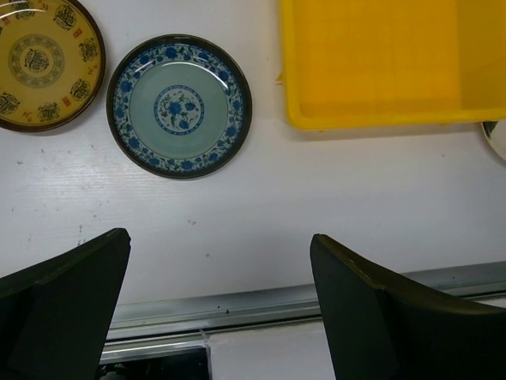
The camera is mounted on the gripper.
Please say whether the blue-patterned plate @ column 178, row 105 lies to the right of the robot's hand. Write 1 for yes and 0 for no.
0
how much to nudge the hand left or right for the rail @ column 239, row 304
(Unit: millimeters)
right: 15
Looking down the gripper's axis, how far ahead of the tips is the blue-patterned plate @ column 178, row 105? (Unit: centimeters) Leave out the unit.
22.8
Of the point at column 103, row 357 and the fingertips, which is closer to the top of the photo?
the fingertips
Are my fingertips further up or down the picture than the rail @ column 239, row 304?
up
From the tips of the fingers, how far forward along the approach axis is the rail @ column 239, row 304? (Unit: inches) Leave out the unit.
2.8
